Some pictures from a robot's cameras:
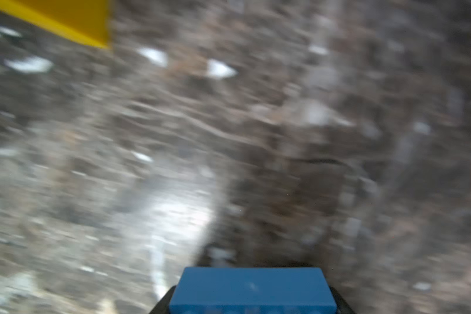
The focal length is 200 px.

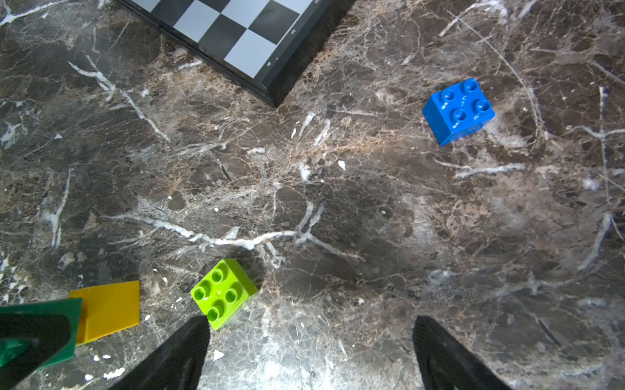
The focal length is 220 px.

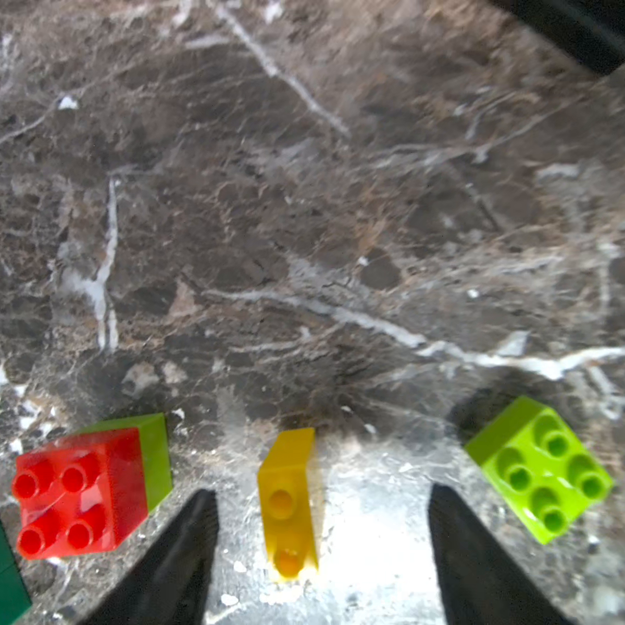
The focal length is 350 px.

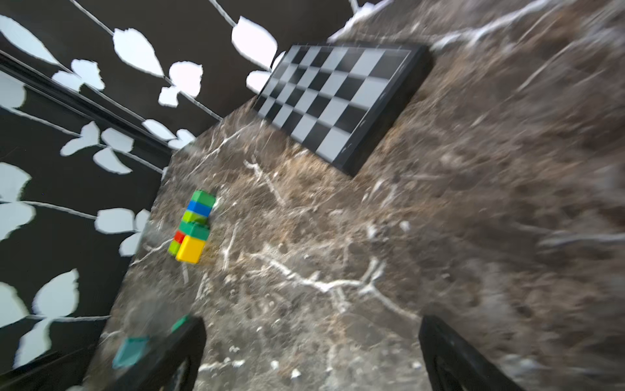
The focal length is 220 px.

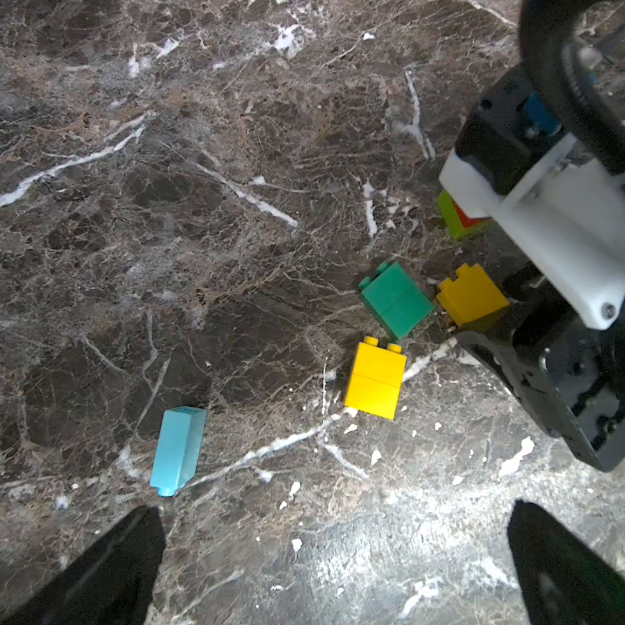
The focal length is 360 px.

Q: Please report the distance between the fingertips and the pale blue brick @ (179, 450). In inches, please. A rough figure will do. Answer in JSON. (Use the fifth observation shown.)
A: {"answer_in": 5}
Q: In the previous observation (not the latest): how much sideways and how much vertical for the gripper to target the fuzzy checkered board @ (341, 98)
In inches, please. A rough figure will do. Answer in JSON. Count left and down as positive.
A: {"left_in": -1, "down_in": -3}
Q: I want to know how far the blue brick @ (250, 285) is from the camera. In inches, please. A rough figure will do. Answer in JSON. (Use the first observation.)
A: {"answer_in": 3}
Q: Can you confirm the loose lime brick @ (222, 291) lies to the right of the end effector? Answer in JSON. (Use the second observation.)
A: {"answer": false}
